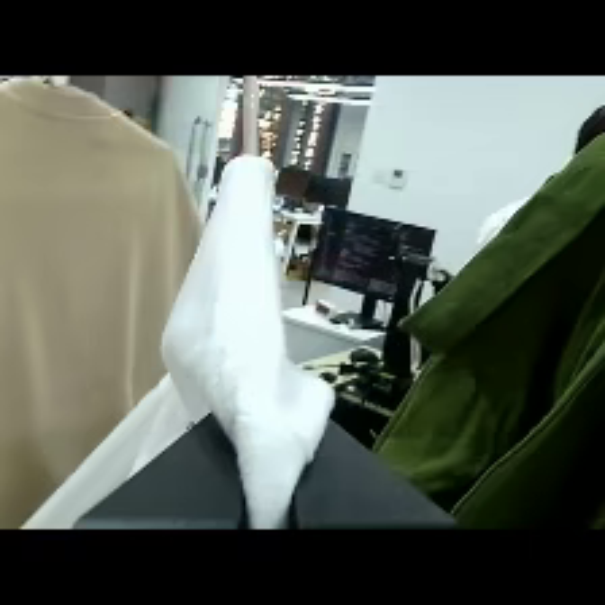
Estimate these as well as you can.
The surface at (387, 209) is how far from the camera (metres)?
4.495 m
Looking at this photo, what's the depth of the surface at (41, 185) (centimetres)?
60.6 cm
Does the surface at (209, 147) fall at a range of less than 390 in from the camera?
yes
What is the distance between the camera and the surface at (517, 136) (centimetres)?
392.0 cm
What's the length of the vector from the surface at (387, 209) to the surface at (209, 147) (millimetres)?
1711 mm
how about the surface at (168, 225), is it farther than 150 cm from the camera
no
